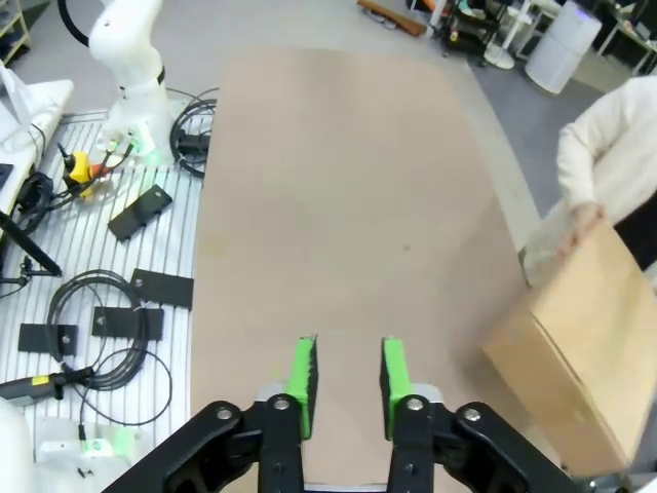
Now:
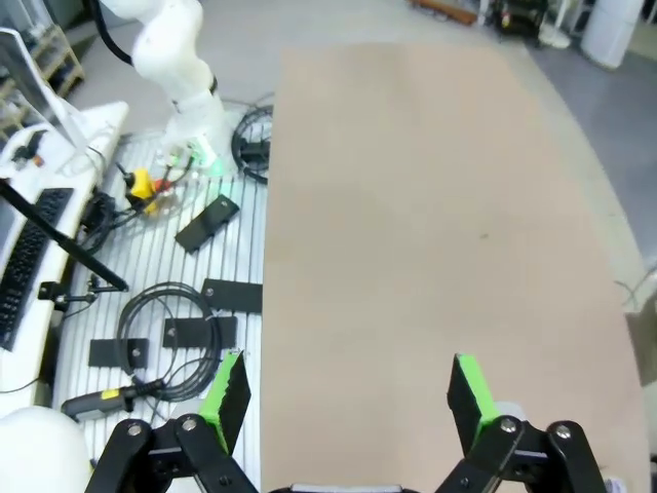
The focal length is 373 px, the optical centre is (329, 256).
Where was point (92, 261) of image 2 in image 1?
[28, 242]
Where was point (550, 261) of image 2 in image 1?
[469, 275]
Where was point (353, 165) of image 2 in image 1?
[289, 170]
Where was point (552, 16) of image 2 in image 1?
[501, 37]
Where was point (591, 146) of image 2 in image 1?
[521, 166]
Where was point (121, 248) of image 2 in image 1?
[55, 231]
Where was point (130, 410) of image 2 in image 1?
[60, 397]
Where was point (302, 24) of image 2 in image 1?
[252, 16]
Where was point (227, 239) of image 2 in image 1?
[158, 231]
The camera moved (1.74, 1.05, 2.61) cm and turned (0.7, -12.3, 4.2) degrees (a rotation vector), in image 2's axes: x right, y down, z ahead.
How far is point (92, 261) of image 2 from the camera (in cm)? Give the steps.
Same point in image 1: (28, 242)
Lens distortion: too large to triangulate
Estimated depth ≈ 54.0 cm
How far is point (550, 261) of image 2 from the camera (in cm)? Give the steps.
Same point in image 1: (469, 275)
Lens distortion: too large to triangulate
Estimated depth ≈ 54.1 cm
